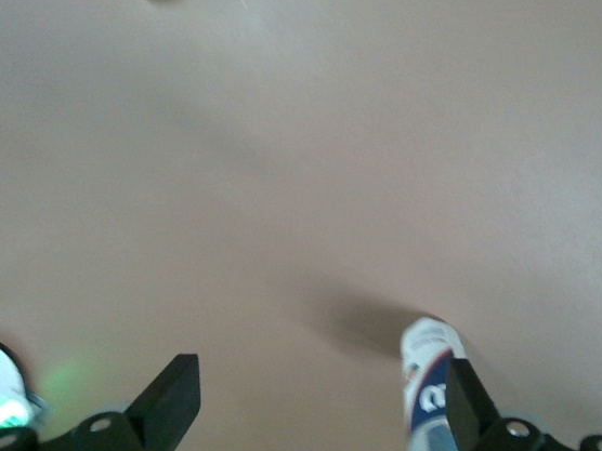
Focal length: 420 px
gripper-frame in-plane gripper move to the tennis can near (430, 392): right: 84 mm and down: 111 mm
fingertips to the tennis can near (430, 392) along approach axis: 209 mm
